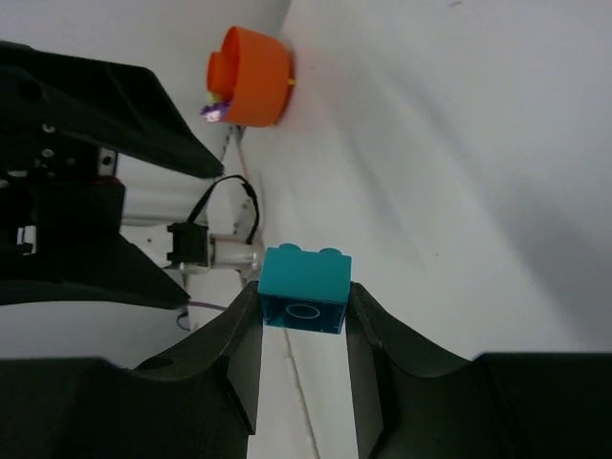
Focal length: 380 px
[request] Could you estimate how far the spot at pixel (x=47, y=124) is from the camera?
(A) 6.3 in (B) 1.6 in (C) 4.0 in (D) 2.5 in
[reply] (A) 6.3 in
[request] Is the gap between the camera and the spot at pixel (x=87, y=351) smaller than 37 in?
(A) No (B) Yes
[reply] (A) No
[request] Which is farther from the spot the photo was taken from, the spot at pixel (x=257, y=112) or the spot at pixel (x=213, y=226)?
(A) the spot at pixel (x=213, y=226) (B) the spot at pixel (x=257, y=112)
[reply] (A) the spot at pixel (x=213, y=226)
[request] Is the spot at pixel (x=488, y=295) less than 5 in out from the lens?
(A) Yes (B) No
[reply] (B) No
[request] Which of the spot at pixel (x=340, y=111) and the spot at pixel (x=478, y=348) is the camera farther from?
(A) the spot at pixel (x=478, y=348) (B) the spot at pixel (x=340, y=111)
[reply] (B) the spot at pixel (x=340, y=111)
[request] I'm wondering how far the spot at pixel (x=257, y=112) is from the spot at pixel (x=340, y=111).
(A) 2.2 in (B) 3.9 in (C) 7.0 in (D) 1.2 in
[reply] (C) 7.0 in
